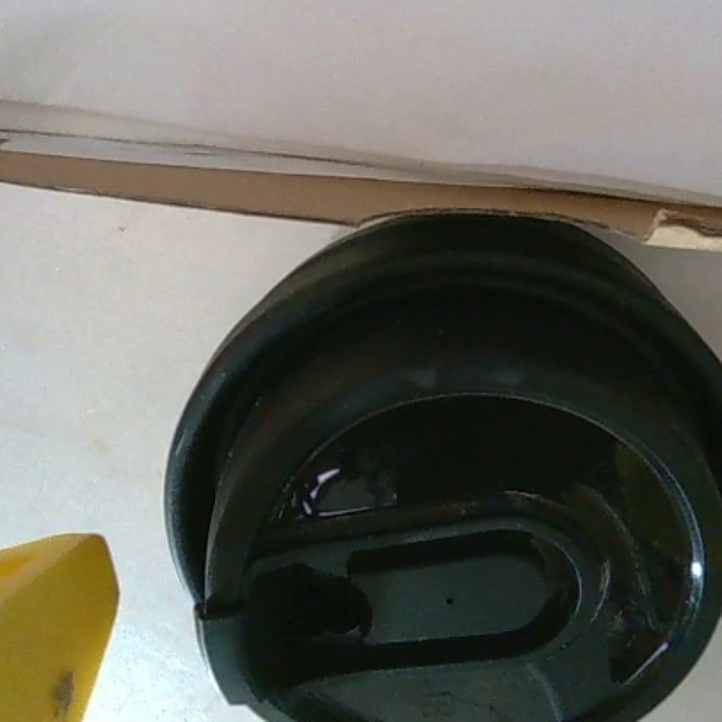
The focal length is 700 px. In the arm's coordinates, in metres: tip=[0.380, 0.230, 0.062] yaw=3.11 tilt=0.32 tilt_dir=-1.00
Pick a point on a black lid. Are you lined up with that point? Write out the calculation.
Black lid: at (466, 482)
Going straight down, the gripper lands at: (431, 571)
Error right in the image ≈ 0.005 m
Error up in the image ≈ 0.014 m
Image right, in the arm's axes = (cos(yaw), sin(yaw)) = (cos(3.11), sin(3.11)) = (-1.000, 0.032)
Image up, in the arm's axes = (-sin(yaw), cos(yaw)) = (-0.032, -1.000)
Move = error right · image right + error up · image up = 0.005 · (-1.000, 0.032) + 0.014 · (-0.032, -1.000) = (-0.005, -0.014) m
Goal = tip + move = (0.380, 0.230) + (-0.005, -0.014) = (0.375, 0.216) m
Length of the move = √((-0.005)² + (-0.014)²) = 0.015 m
Lined up (within 0.02 m)? 0.015 < 0.02, so yes
